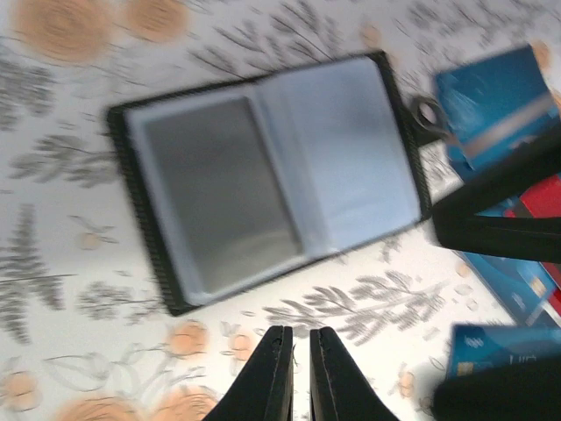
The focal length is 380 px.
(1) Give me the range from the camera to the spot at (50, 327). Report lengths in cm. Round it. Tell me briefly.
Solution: 17 cm, roughly.
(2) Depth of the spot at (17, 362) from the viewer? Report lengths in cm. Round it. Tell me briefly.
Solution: Roughly 17 cm.
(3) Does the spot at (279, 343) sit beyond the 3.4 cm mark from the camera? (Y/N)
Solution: Y
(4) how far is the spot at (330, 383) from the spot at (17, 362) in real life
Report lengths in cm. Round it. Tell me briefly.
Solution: Best guess: 17 cm.
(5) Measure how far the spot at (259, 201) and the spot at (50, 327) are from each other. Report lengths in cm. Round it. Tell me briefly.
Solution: Roughly 11 cm in a straight line.
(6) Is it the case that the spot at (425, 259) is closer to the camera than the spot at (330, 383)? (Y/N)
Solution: N
